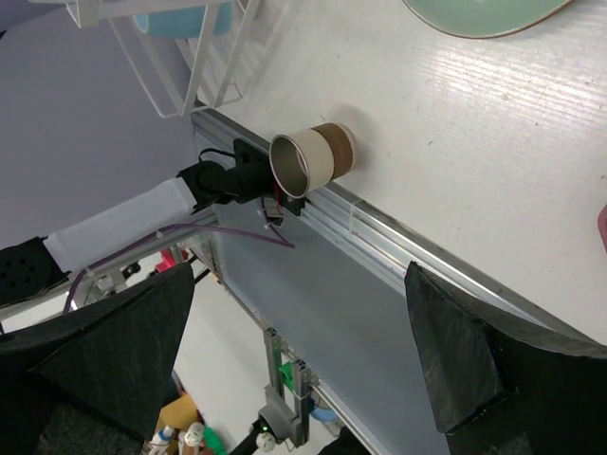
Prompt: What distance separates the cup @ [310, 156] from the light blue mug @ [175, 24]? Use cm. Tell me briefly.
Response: As the crow flies, the cup @ [310, 156] to the light blue mug @ [175, 24] is 23.6 centimetres.

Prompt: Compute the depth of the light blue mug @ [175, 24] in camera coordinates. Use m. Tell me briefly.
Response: Along the camera's viewing axis, the light blue mug @ [175, 24] is 0.446 metres out.

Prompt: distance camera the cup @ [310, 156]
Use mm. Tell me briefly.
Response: The camera sees the cup @ [310, 156] at a depth of 414 millimetres.

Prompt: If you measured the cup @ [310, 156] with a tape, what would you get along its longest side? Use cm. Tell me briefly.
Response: Physically, the cup @ [310, 156] is about 10.6 centimetres in length.

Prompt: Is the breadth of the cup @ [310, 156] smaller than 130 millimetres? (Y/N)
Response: Y

